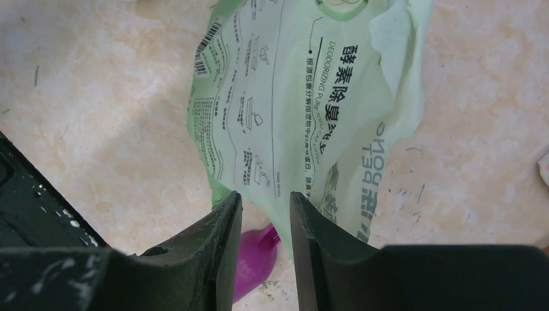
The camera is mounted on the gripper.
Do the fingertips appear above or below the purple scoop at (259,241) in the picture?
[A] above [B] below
[A] above
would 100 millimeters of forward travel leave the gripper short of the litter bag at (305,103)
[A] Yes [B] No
[B] No
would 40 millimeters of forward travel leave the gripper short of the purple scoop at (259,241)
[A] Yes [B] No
[A] Yes
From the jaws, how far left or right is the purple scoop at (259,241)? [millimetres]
Left 13 millimeters
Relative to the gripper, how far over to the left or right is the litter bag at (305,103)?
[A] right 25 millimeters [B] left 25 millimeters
[A] right 25 millimeters
